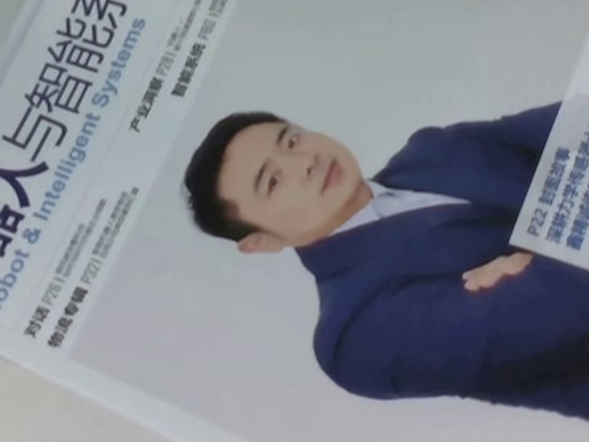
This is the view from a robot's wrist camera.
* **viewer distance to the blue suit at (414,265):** 12.4 inches
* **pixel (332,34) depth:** 13.7 inches
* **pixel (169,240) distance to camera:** 13.6 inches
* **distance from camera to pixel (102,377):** 13.3 inches
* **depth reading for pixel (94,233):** 13.9 inches
